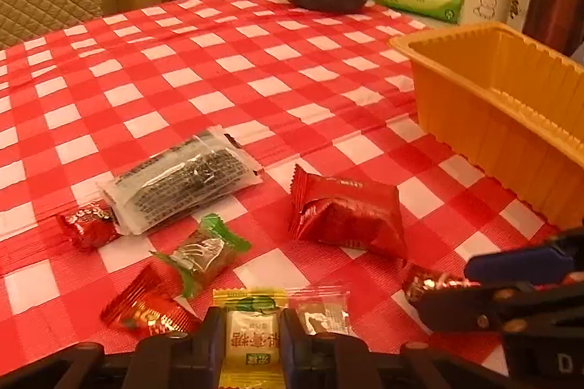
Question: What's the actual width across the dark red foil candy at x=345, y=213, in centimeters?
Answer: Maybe 3.4 cm.

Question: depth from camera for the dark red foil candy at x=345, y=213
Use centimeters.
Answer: 19.3 cm, roughly.

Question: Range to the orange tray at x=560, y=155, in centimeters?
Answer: It's about 18.3 cm away.

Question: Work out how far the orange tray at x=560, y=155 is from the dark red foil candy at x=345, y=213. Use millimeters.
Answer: Looks like 134 mm.

